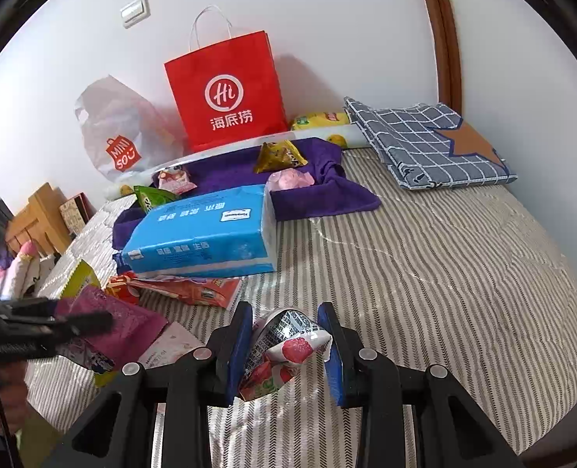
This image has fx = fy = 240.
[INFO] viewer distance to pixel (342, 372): 6.6 centimeters
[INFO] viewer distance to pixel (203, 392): 5.8 centimeters
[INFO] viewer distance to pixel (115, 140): 42.5 centimeters
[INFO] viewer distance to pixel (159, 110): 53.4 centimeters
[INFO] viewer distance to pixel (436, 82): 48.1 centimeters
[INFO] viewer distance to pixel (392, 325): 16.0 centimeters
